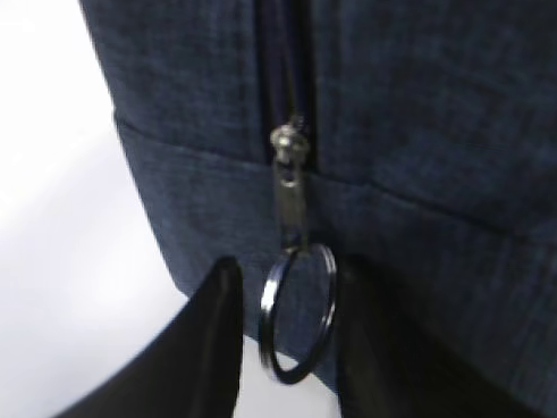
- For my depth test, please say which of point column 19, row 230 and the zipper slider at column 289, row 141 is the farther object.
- point column 19, row 230
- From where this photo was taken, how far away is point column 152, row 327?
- 20.4 centimetres
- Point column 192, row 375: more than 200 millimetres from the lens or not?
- nope
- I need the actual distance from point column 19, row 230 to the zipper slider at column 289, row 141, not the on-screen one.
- 21.0 centimetres
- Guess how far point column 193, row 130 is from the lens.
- 11.1 centimetres
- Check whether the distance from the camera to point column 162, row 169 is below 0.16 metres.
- yep
